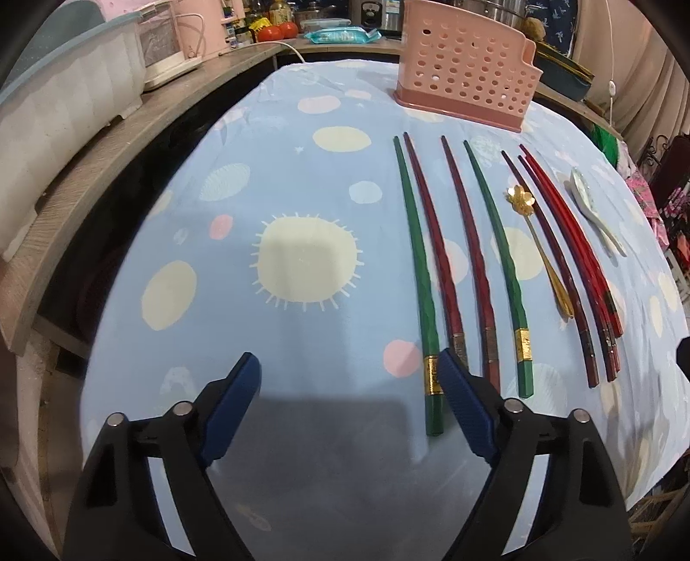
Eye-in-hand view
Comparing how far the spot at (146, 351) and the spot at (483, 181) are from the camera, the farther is the spot at (483, 181).
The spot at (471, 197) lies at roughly 18.5 cm from the camera.
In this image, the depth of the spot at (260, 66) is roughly 38.7 cm.
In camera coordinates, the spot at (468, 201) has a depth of 18.2 cm.
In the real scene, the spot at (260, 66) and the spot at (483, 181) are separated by 49.2 cm, point to point.
